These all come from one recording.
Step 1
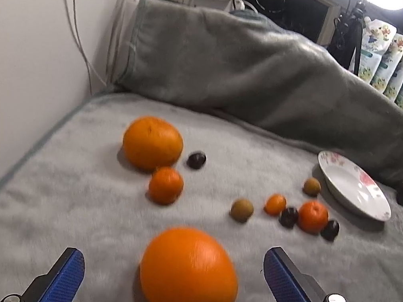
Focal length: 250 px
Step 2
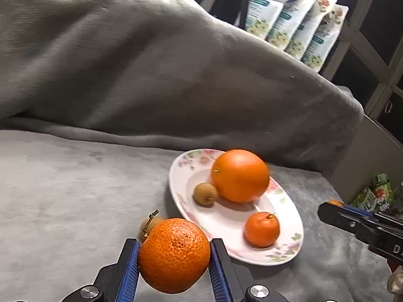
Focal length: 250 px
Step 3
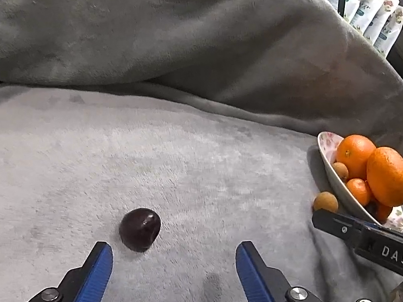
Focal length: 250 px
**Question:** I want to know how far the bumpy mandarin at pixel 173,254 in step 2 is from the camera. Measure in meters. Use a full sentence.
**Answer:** The camera is separated from the bumpy mandarin at pixel 173,254 in step 2 by 0.101 meters.

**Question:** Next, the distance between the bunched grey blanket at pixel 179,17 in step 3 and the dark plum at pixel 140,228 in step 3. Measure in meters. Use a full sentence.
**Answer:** The bunched grey blanket at pixel 179,17 in step 3 and the dark plum at pixel 140,228 in step 3 sit about 0.199 meters from each other.

